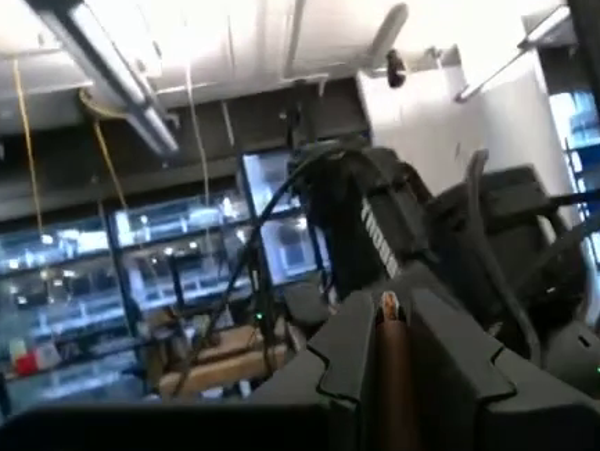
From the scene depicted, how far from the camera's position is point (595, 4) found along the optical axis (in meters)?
0.488

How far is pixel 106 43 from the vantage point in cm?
253.4

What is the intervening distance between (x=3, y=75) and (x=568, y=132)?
4.898 metres

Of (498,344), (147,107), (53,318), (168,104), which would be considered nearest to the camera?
(498,344)

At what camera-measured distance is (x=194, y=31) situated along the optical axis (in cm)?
367.9

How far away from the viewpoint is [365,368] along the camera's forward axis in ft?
0.225

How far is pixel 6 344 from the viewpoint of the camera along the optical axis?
13.550ft

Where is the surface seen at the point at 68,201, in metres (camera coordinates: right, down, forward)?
(-2.108, -0.212, 4.397)

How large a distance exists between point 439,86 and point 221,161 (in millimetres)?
2389

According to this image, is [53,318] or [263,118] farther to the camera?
[263,118]

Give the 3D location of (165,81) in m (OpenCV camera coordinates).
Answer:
(-1.189, -1.292, 4.221)

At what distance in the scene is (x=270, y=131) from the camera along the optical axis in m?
4.676

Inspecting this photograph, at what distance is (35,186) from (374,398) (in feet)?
16.332

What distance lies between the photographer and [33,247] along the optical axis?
4.308 metres

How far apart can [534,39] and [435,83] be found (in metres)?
1.053

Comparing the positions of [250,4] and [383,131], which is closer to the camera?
[250,4]

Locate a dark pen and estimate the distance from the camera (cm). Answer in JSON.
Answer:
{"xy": [387, 328], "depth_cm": 8.8}

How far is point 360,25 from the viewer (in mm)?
4036
